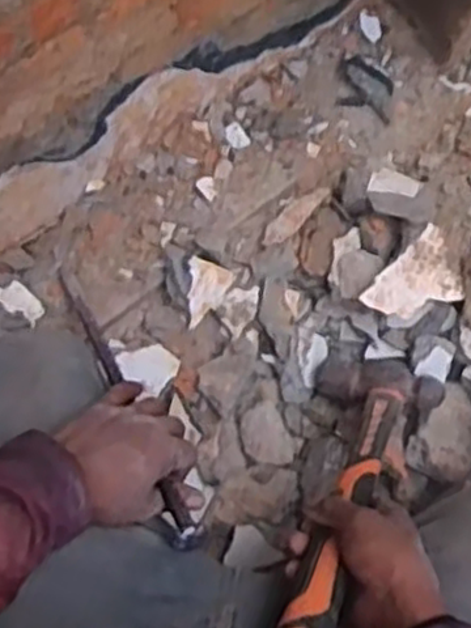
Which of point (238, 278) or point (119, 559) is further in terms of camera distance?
point (238, 278)

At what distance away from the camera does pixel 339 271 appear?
0.86 m

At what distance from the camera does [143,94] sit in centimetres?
79.1

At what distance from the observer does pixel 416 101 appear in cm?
92.0

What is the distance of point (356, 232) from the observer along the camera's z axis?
87.6 centimetres

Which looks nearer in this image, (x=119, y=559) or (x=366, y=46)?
(x=119, y=559)

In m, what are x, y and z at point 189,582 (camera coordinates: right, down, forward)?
(-0.034, 0.193, 0.633)

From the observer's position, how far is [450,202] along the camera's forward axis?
0.89 meters

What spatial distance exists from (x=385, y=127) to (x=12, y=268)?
1.355 feet

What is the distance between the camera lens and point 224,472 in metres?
0.81

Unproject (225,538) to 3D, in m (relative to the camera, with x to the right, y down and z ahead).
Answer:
(-0.009, 0.210, 0.821)

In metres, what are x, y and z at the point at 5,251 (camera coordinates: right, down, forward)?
(-0.226, -0.062, 0.853)

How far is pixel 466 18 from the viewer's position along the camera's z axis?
0.83m

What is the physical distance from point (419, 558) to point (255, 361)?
314mm

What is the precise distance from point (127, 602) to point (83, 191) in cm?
41.8

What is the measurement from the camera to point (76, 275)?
33.69 inches

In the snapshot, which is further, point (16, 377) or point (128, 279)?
point (128, 279)

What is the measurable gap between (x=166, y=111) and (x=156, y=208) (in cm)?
9.6

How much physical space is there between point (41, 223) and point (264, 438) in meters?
0.31

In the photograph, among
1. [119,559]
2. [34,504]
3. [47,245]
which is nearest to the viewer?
[34,504]

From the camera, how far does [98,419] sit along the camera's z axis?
659 millimetres

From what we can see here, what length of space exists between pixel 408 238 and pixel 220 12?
281mm

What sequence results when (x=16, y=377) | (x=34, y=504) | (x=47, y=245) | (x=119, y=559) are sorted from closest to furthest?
(x=34, y=504), (x=119, y=559), (x=16, y=377), (x=47, y=245)
